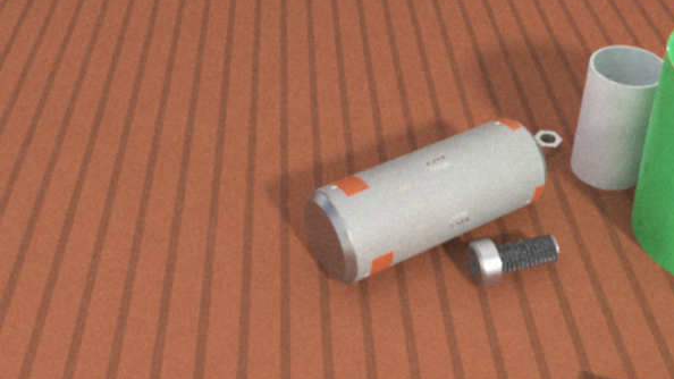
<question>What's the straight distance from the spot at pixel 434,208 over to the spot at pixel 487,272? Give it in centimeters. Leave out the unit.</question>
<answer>4.3</answer>
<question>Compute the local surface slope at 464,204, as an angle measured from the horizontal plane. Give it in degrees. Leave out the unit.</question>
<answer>68</answer>
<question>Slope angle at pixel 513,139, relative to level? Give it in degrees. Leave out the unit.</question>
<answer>16</answer>
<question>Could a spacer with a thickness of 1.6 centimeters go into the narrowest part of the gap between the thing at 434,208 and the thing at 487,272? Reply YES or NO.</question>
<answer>NO.</answer>
